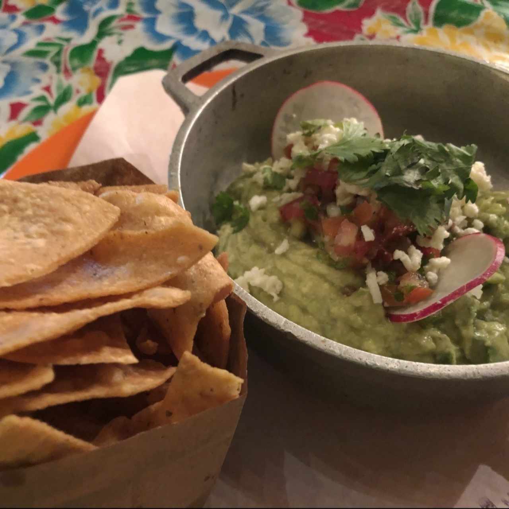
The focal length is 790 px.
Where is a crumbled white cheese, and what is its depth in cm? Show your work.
Pixel: (261, 282)
Endpoints: (237, 277), (282, 288)
Span in pixels = sqrt((282 - 237)^2 + (288 - 277)^2) = 46 px
Physical span ≈ 1.5 cm
Distance = focal length * physical span / span in pixels = 790 * 1.5 / 46 = 25.8 cm
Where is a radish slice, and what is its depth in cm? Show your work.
Pixel: (458, 274)
Endpoints: (400, 321), (499, 239)
Span in pixels = sqrt((499 - 400)^2 + (321 - 239)^2) = 129 px
Physical span ≈ 4.0 cm
Distance = focal length * physical span / span in pixels = 790 * 4.0 / 129 = 24.5 cm
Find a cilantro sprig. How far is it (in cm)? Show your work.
Pixel: (404, 173)
Endpoints: (294, 158), (476, 194)
Span in pixels = sqrt((476 - 294)^2 + (194 - 158)^2) = 186 px
Physical span ≈ 5.9 cm
Distance = focal length * physical span / span in pixels = 790 * 5.9 / 186 = 25.1 cm
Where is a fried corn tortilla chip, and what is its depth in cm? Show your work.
Pixel: (178, 399)
Endpoints: (94, 443), (230, 373)
Span in pixels = sqrt((230 - 94)^2 + (443 - 373)^2) = 153 px
Physical span ≈ 3.9 cm
Distance = focal length * physical span / span in pixels = 790 * 3.9 / 153 = 20.1 cm
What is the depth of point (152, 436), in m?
0.19
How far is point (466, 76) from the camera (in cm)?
31.2
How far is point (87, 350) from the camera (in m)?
0.20
